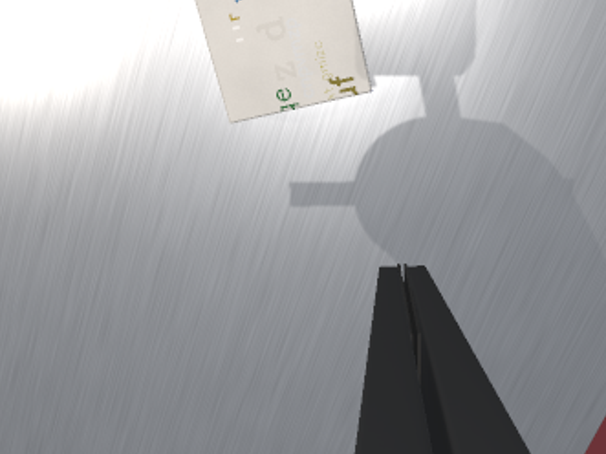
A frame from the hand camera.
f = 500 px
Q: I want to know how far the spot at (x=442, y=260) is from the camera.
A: Approximately 9.9 inches.
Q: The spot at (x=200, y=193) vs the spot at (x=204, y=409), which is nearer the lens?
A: Looks like the spot at (x=200, y=193).
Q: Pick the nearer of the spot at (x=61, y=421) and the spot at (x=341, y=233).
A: The spot at (x=341, y=233) is nearer.
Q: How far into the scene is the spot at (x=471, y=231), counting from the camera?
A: About 9.6 inches.
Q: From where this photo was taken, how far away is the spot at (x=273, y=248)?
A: 10.2 inches, roughly.
